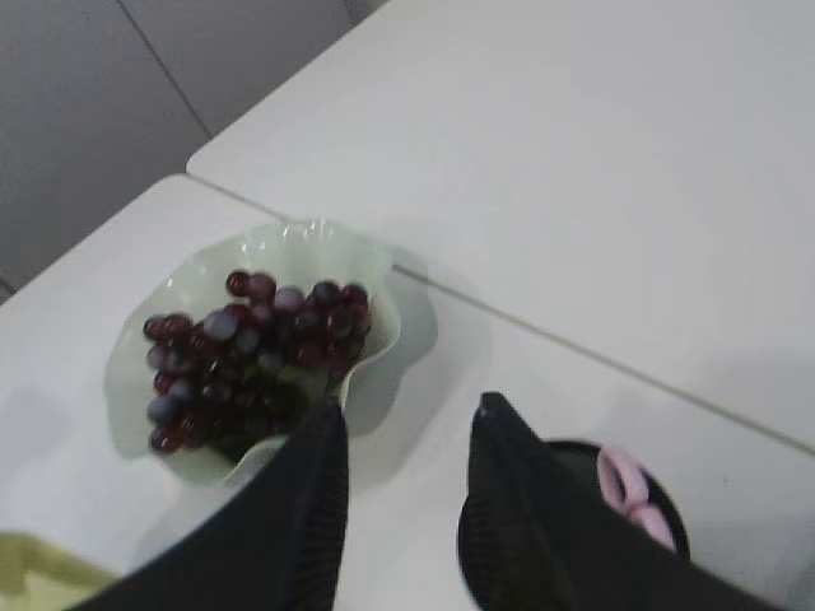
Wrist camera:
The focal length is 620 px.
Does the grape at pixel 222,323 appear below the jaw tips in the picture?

no

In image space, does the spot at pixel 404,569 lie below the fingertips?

yes

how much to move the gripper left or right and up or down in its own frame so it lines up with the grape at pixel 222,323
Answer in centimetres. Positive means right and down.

[-10.1, 9.9]

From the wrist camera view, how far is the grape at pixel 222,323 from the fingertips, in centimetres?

26.3

